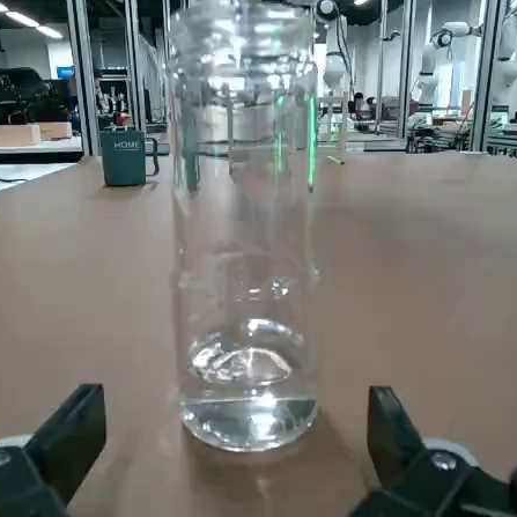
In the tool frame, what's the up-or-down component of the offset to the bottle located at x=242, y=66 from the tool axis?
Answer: 4.3 inches up relative to the gripper axis.
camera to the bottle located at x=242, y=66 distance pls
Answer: About 5.6 inches.
